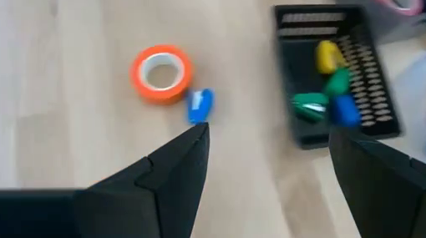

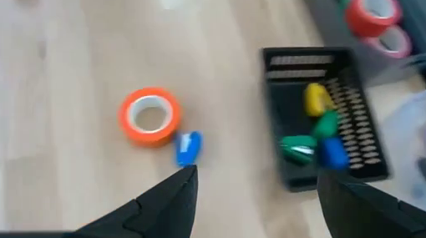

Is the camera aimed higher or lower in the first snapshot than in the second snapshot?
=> lower
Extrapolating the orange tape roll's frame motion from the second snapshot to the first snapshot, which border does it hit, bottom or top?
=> top
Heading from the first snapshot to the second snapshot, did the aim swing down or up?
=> up
